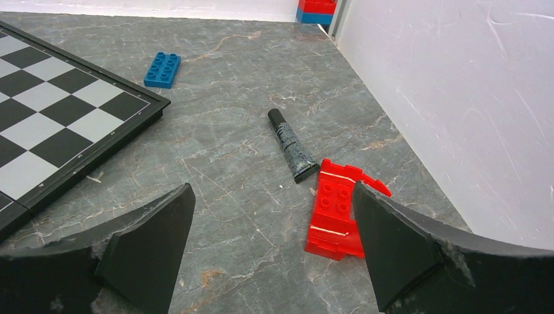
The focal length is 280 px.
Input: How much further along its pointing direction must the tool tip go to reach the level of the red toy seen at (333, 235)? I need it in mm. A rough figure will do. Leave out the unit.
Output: 20
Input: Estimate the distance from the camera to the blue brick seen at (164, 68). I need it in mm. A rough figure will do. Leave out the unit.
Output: 358
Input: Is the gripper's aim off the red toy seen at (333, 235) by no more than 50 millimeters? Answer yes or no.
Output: no
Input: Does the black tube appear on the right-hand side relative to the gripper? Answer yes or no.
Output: yes
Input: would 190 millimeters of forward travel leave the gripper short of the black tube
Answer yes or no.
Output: no
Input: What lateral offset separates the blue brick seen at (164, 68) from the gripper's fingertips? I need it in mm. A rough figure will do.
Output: left by 140
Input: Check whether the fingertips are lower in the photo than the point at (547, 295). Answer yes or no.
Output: no
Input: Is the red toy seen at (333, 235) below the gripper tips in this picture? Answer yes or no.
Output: yes
